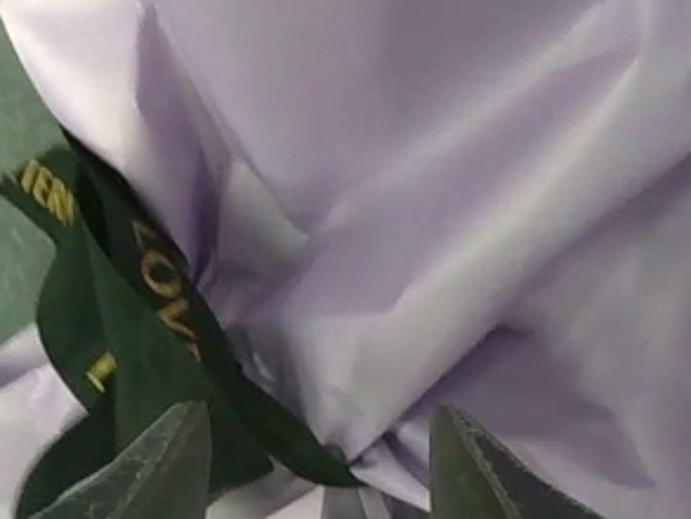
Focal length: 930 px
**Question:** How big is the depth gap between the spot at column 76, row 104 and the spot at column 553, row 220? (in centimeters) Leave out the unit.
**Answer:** 3.2

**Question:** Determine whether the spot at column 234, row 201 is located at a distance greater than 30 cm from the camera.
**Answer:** No

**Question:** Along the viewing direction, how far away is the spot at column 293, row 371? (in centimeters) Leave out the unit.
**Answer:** 17.7

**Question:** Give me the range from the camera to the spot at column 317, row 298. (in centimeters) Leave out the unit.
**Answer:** 17.0

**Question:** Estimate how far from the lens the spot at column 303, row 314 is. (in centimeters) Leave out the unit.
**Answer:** 17.1

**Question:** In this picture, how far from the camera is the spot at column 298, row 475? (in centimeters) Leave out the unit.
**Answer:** 17.7

